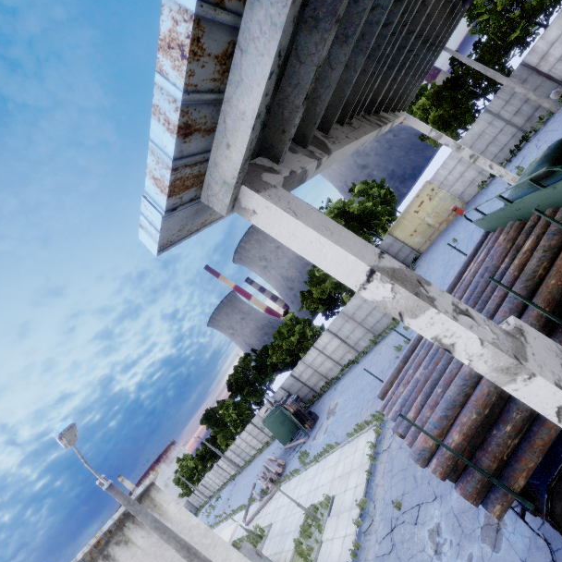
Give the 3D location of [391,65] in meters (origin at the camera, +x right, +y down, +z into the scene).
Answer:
(2.93, -5.72, 7.71)

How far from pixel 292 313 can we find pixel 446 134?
24.5 meters

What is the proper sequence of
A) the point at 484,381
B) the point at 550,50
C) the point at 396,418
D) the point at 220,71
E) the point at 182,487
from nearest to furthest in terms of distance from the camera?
the point at 220,71 < the point at 484,381 < the point at 396,418 < the point at 550,50 < the point at 182,487

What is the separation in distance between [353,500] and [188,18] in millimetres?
16687

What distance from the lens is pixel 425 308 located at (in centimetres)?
253

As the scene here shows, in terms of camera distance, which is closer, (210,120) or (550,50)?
(210,120)

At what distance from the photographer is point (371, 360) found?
23.0 metres

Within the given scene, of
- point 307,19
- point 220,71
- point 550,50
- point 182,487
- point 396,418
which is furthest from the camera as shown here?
point 182,487

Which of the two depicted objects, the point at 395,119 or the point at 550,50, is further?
the point at 550,50

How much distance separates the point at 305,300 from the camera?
30818mm

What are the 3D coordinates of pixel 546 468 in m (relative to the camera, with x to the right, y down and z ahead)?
(4.80, 3.38, 5.33)

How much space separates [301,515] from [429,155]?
85.8 meters

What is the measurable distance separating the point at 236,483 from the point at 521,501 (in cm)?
5080

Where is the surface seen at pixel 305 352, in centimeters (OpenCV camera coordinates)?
(256, 737, 3061)

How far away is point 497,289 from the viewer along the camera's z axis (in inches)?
230

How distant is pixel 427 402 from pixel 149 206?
6.11m

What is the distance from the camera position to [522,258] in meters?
5.75

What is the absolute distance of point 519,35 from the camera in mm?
20295

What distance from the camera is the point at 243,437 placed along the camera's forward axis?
45.1 m

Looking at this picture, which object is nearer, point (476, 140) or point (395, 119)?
point (395, 119)

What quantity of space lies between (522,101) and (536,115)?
1386 mm

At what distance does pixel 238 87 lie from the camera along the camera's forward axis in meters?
2.07

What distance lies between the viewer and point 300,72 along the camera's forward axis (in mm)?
2780
